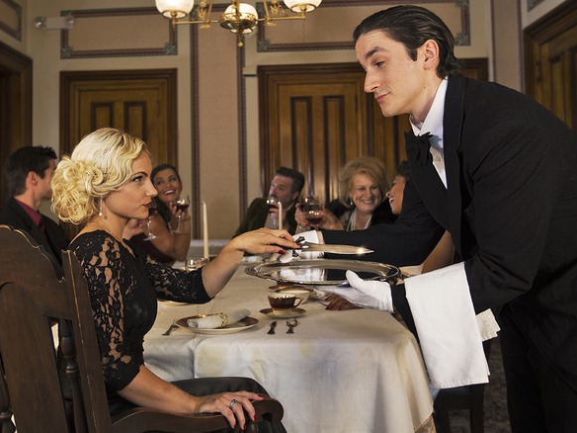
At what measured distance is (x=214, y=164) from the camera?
19.7 ft

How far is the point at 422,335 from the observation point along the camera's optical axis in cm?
101

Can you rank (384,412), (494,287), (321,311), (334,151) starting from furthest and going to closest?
(334,151) > (321,311) > (384,412) > (494,287)

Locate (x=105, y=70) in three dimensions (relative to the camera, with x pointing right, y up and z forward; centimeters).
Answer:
(-192, 153, 614)

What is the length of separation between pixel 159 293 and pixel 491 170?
115 centimetres

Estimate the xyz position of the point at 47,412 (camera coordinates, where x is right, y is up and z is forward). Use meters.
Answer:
(-0.48, -0.39, 1.18)

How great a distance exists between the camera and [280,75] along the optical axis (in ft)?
19.6

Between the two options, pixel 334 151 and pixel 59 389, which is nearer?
pixel 59 389

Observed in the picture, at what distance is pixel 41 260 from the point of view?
1076mm

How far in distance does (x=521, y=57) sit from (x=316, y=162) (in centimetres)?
221

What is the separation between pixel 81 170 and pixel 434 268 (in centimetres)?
148

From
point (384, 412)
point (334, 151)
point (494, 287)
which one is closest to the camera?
point (494, 287)

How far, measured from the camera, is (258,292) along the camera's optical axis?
2430 mm

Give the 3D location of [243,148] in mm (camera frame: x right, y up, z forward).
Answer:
(-463, 703, 5988)

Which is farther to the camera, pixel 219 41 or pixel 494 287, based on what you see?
pixel 219 41

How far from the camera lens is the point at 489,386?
10.6 feet

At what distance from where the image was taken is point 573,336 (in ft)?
3.65

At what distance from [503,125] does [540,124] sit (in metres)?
0.07

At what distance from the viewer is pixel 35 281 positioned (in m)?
1.11

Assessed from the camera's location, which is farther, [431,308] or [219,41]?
[219,41]

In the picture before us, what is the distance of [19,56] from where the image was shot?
232 inches

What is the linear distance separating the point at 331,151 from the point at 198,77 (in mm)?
1583

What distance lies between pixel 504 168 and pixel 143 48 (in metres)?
5.69
